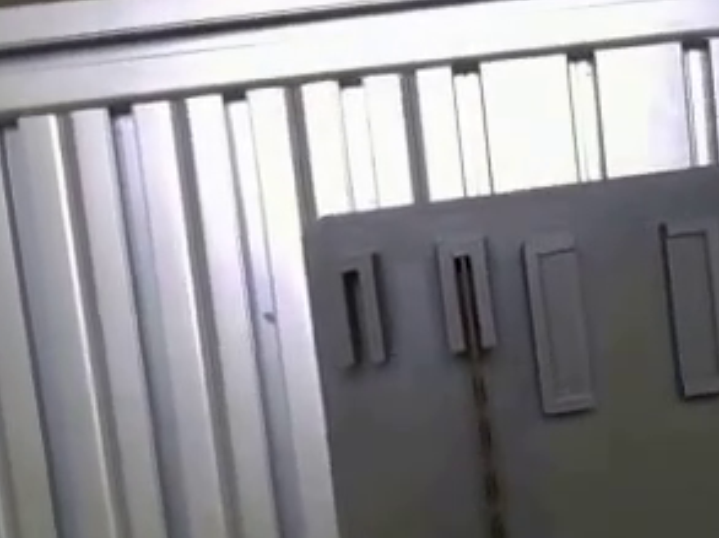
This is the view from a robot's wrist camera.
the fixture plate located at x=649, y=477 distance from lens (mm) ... 322
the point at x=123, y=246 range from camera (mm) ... 347
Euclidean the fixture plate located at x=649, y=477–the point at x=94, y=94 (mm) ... 231
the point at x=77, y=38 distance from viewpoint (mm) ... 347
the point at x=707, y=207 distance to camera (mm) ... 319
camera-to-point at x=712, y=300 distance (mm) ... 313
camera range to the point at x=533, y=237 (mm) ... 320
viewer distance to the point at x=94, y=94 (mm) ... 348
